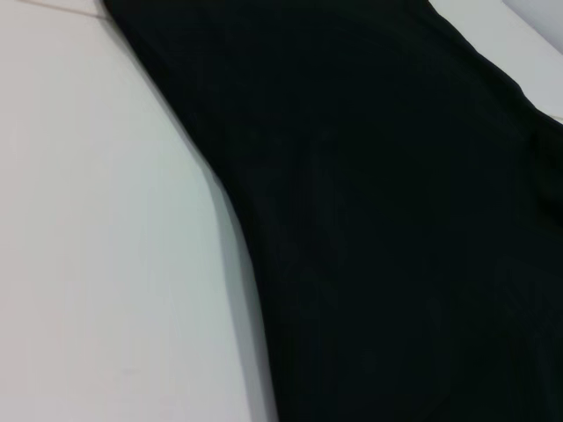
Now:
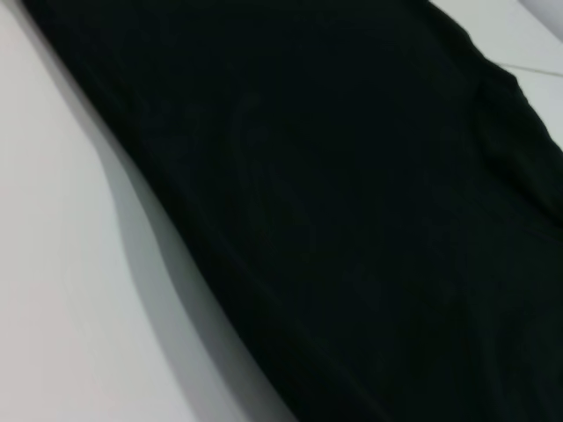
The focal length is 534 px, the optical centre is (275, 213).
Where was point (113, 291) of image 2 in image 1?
[214, 284]
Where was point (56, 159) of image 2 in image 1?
[166, 173]
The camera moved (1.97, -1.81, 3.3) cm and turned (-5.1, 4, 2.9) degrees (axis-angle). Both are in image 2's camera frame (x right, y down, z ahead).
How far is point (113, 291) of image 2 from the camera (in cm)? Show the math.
Same point in image 1: (214, 284)
Lens distortion: small
Without the rotation = (214, 284) rotated by (5.1, -4, -2.9) degrees = (179, 240)
Parallax in x = 179 − 113 = 66 px
Pixels from centre = 179 − 275 = -96 px
Depth = (focal length × move right − pixels from centre × move ahead) ÷ parallax = (534 × 1.97 − (-96) × 3.3) ÷ 66 = (1051.98 − (-316.8)) ÷ 66 = 1368.78 ÷ 66 = 20.7 cm
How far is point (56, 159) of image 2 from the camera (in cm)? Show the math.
Same point in image 1: (166, 173)
Lens distortion: small
Without the rotation = (166, 173) rotated by (5.1, -4, -2.9) degrees = (122, 130)
Parallax in x = 122 − 56 = 66 px
Pixels from centre = 122 − 275 = -153 px
Depth = (focal length × move right − pixels from centre × move ahead) ÷ parallax = (534 × 1.97 − (-153) × 3.3) ÷ 66 = (1051.98 − (-504.9)) ÷ 66 = 1556.88 ÷ 66 = 23.6 cm
